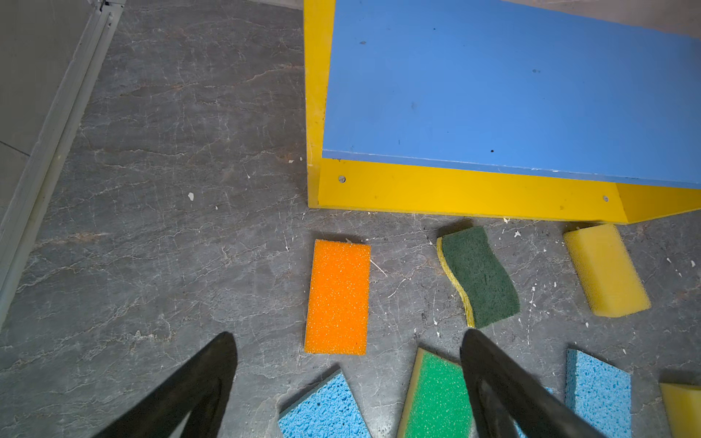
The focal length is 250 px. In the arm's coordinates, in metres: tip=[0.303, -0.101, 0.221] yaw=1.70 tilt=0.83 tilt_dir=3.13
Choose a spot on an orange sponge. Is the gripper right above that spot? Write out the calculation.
Orange sponge: pixel (337, 295)
Going straight down, the gripper lands at: (324, 320)
Error right in the image ≈ 0.014 m
Error up in the image ≈ 0.024 m
Image right, in the arm's axes = (cos(yaw), sin(yaw)) = (cos(1.70), sin(1.70)) = (-0.129, 0.992)
Image up, in the arm's axes = (-sin(yaw), cos(yaw)) = (-0.992, -0.129)
Move = error right × image right + error up × image up = 0.014 × (-0.129, 0.992) + 0.024 × (-0.992, -0.129) = (-0.026, 0.011) m
Goal = tip + move = (0.303, -0.101) + (-0.026, 0.011) = (0.277, -0.090) m
Length of the move = √((-0.026)² + 0.011²) = 0.028 m
Lined up (within 0.02 m)? 0.028 ≥ 0.02, so no
